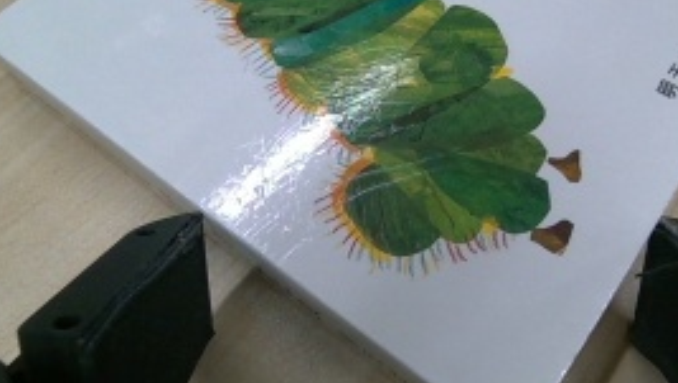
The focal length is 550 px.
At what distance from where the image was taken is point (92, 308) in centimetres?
6.5

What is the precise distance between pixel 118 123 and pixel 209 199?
0.02m

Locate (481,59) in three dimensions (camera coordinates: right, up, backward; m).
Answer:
(0.026, 0.024, -0.101)

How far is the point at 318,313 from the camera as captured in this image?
0.323 feet

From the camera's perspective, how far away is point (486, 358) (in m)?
0.08

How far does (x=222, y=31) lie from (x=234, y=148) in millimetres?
26

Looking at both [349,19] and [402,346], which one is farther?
[349,19]

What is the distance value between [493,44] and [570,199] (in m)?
0.03

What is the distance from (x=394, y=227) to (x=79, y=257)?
2.56 inches

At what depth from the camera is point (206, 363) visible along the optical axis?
10.0cm

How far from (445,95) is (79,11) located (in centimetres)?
7.1

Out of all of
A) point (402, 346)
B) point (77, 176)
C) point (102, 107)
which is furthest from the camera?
point (77, 176)

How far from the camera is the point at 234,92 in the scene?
0.10 metres

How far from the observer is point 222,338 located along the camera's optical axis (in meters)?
0.10

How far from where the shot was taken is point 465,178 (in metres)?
0.09

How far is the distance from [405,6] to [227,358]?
75mm

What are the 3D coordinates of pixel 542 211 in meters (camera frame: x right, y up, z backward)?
(0.033, -0.003, -0.087)

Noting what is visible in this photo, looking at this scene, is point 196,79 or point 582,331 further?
point 196,79

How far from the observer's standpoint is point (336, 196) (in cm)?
8.9

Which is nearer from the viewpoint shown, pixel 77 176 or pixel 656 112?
pixel 656 112

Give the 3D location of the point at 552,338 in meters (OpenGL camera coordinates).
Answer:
(0.032, -0.022, -0.079)

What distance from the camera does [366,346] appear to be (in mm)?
90

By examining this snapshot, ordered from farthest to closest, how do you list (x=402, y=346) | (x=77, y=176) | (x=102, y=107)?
(x=77, y=176)
(x=102, y=107)
(x=402, y=346)
